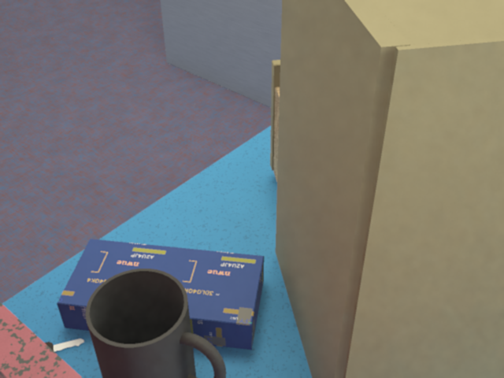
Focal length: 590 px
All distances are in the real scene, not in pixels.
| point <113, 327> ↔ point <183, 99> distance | 66 inches |
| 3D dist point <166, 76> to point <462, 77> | 81 inches |
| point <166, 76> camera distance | 89 inches |
